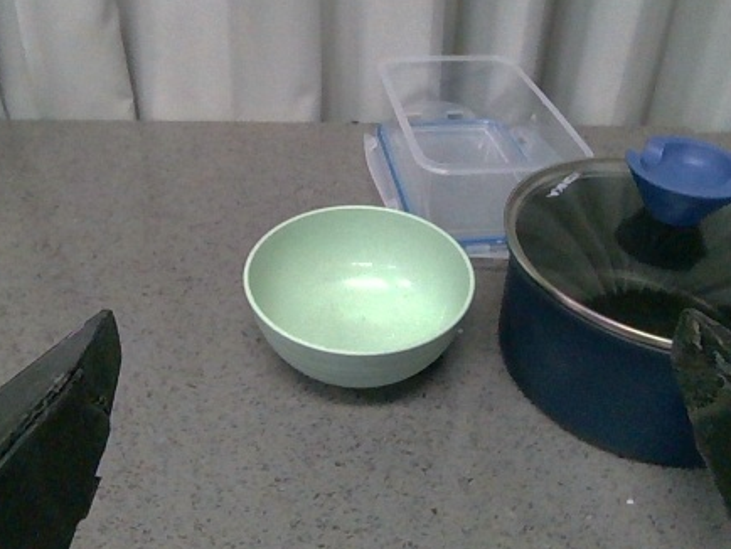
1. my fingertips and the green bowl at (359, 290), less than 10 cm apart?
No
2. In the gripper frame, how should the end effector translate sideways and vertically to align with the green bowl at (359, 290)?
1.2 cm to the right, 22.6 cm down
